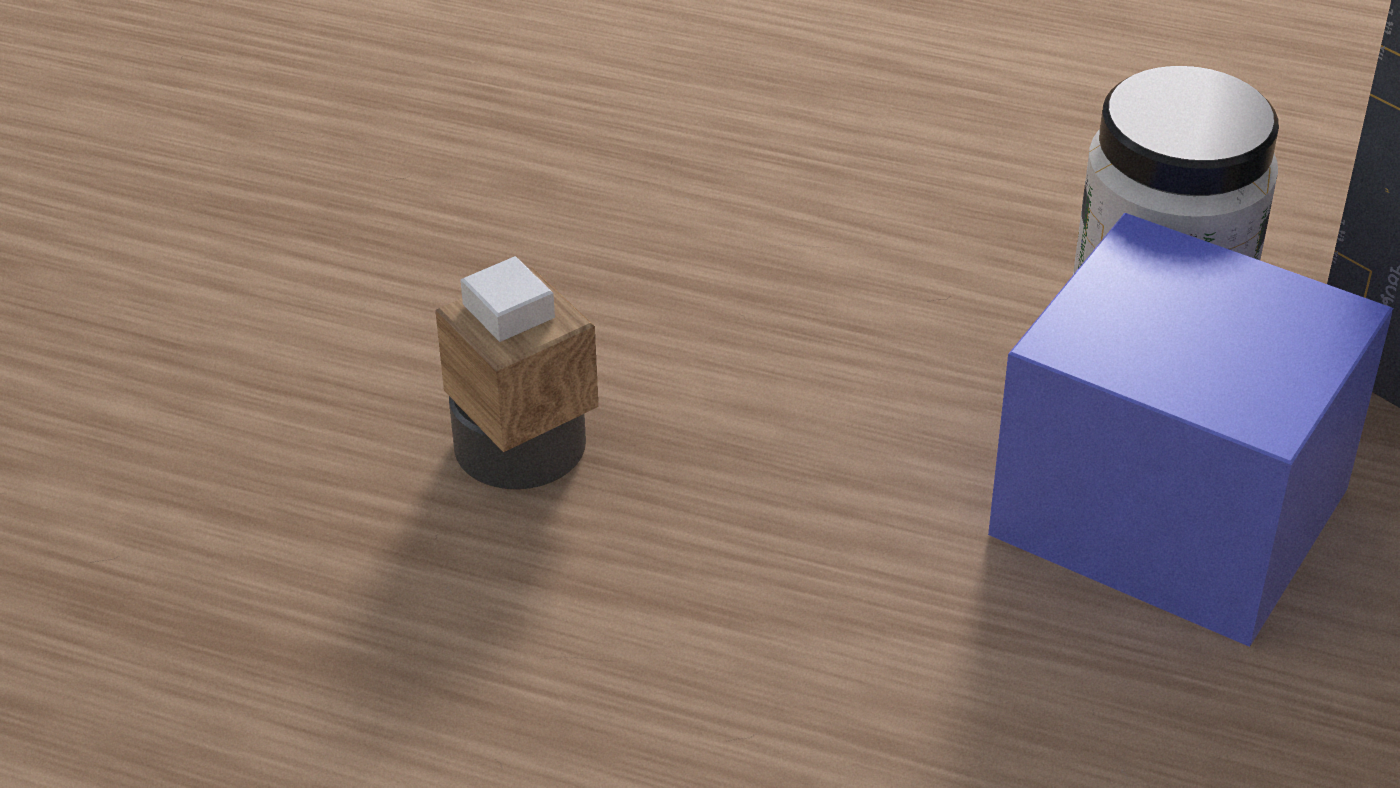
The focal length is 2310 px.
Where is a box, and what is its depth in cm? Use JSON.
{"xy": [1184, 423], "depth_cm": 70.3}
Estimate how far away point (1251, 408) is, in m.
0.707
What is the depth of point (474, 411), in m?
0.781
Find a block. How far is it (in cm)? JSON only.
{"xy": [507, 298], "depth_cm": 75.6}
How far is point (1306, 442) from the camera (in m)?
0.697
